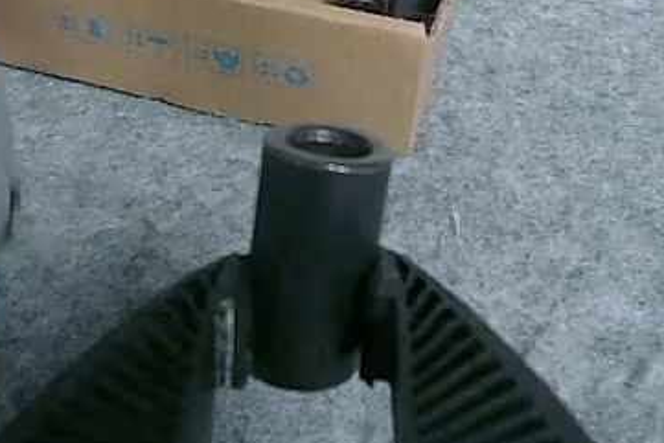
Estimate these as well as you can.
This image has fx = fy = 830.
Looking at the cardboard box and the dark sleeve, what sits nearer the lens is the dark sleeve.
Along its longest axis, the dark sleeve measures 0.038 metres.
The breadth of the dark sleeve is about 0.017 metres.
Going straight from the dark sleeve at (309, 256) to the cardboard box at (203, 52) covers 0.157 metres.
